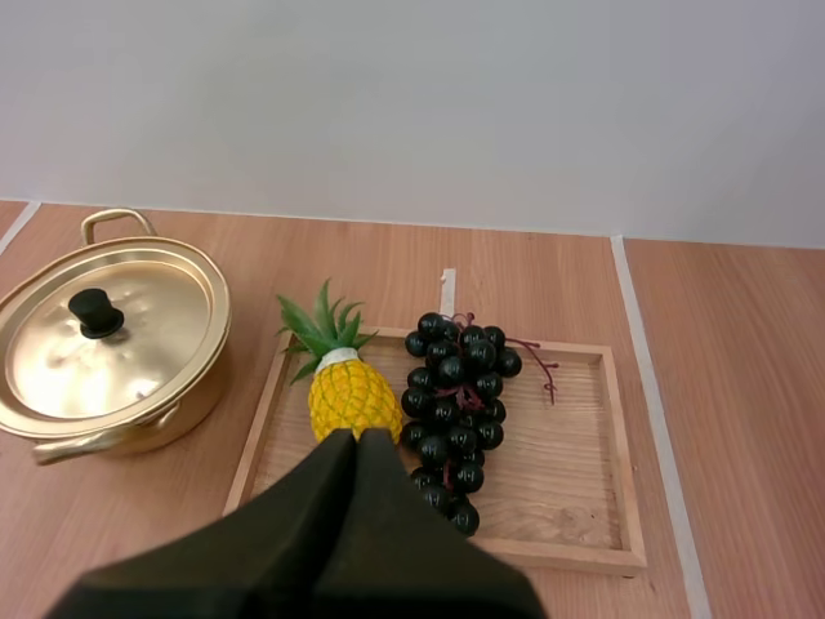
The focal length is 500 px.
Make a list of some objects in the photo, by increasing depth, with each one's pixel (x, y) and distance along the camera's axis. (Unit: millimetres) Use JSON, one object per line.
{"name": "yellow toy pineapple", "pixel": [347, 391], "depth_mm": 318}
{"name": "gold metal pot", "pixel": [116, 347], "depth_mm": 329}
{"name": "black grape bunch", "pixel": [455, 410], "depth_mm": 330}
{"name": "wooden tray", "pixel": [558, 489], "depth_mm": 336}

